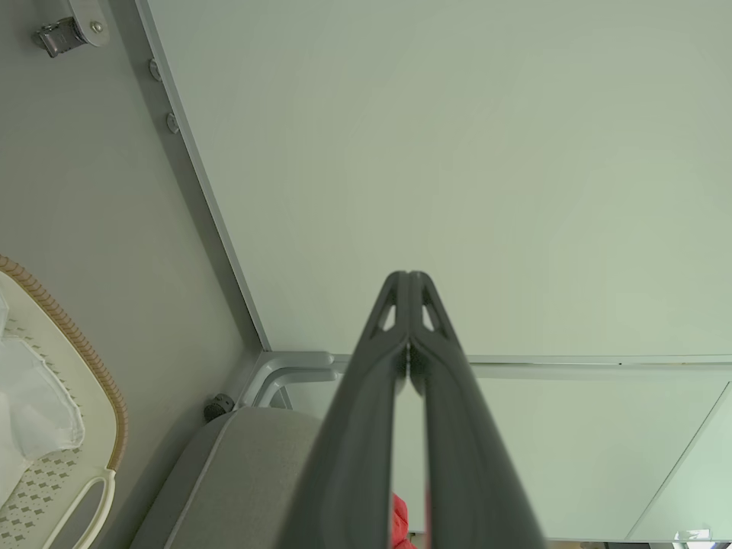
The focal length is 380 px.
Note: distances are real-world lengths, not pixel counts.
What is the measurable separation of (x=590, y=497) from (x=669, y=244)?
97.6 centimetres

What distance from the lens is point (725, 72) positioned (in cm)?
46.2

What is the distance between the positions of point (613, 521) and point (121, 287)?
1656mm

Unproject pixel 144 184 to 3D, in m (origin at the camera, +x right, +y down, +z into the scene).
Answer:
(-0.389, -0.159, 0.675)

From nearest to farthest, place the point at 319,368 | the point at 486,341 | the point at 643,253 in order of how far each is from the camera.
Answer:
1. the point at 643,253
2. the point at 486,341
3. the point at 319,368

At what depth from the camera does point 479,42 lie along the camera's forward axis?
1.688 feet

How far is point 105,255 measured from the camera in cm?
60.3

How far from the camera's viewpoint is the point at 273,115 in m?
0.630

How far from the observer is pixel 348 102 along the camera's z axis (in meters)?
0.598

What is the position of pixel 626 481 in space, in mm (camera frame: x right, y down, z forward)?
(808, 647, 1086)

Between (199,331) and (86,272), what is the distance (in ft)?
0.950

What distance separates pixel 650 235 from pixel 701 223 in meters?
0.086

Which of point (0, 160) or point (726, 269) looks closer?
point (0, 160)

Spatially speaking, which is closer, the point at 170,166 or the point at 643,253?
the point at 643,253

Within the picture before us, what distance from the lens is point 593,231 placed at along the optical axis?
64.6 cm

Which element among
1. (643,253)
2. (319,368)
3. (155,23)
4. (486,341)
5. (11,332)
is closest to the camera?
(11,332)

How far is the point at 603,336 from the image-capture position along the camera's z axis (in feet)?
2.592

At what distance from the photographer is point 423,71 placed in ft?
1.810

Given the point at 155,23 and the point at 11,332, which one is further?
the point at 155,23

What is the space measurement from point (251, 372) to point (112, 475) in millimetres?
611

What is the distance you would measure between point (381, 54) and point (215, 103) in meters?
0.292

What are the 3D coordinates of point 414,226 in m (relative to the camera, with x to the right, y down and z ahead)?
(0.094, -0.092, 0.712)

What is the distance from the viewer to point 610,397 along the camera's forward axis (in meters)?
0.881
